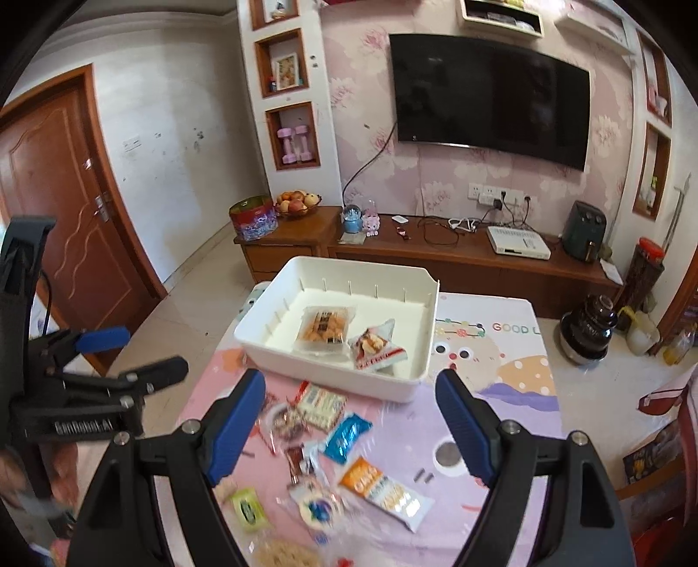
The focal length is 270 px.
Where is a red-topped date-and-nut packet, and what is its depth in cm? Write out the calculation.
Position in the image: (374, 351)
Edges: (369, 327), (383, 367)
Size in pixels = sqrt((383 - 369)**2 + (367 - 327)**2) = 42 px
Physical size ~ 6.7 cm
Distance from the camera = focal length * physical size / size in pixels = 270 * 6.7 / 42 = 43.1 cm
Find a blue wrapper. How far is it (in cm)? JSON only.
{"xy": [343, 438], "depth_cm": 33.4}
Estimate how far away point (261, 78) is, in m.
1.020
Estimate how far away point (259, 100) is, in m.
1.111
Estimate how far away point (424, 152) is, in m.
1.235
